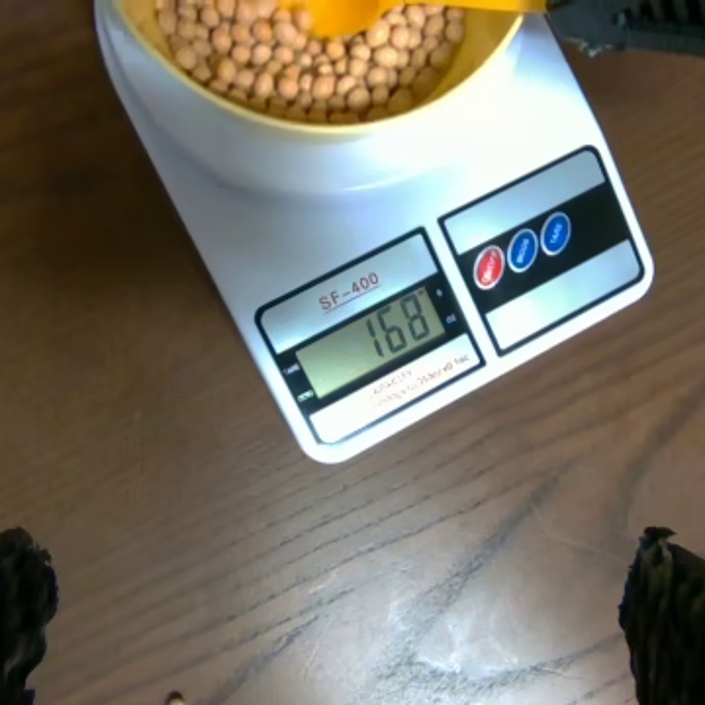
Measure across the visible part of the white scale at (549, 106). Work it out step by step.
Actual size ~ 15.0 cm
Edges: (196, 243), (564, 59)
Size in the image = sqrt((564 - 196)**2 + (243 - 59)**2) = 411 px
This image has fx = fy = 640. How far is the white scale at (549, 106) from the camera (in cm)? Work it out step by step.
Distance from the camera = focal length * actual size / size in the image = 640 * 15.0 / 411 = 23.4 cm
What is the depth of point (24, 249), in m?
0.228
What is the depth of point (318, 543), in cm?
23.9
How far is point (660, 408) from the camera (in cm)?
25.9
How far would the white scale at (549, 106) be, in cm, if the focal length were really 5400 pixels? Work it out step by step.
Distance from the camera = focal length * actual size / size in the image = 5400 * 15.0 / 411 = 197.1 cm
